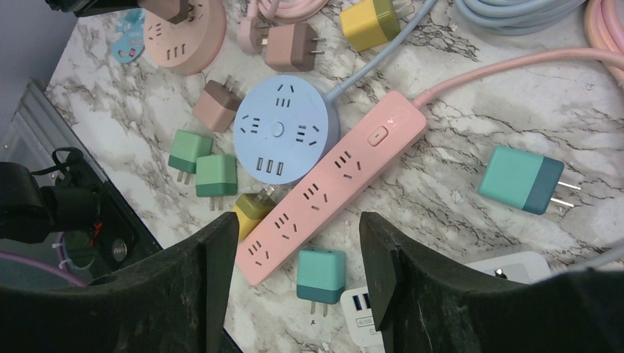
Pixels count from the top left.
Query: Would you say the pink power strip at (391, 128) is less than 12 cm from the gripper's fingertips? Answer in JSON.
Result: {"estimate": false}
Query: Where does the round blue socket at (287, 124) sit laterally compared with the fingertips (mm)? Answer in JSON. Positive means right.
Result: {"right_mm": -17}
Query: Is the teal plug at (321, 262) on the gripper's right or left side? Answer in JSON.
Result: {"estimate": "right"}
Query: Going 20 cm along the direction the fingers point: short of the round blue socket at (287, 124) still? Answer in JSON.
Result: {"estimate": false}
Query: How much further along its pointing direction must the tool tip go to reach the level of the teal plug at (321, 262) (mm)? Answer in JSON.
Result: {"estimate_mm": 46}
